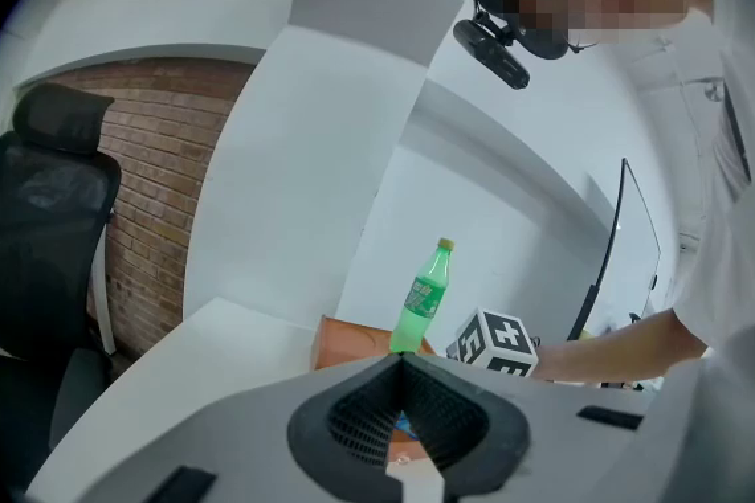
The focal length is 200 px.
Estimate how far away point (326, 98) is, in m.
0.367
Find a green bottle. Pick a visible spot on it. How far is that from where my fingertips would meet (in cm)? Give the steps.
Where the fingertips would meet: pixel (409, 350), depth ≈ 11.0 cm
Green bottle: pixel (429, 285), depth ≈ 34.3 cm
Ahead = object depth - fingertip depth = 34.3 - 11.0 = 23.3 cm
Right of the fingertips ≈ 5.1 cm
Down from the fingertips ≈ -0.7 cm
Distance = √(ahead² + right² + down²) = √(23.3² + 5.1² + (-0.7)²) = 23.9 cm
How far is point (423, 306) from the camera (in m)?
0.345
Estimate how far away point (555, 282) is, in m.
0.900
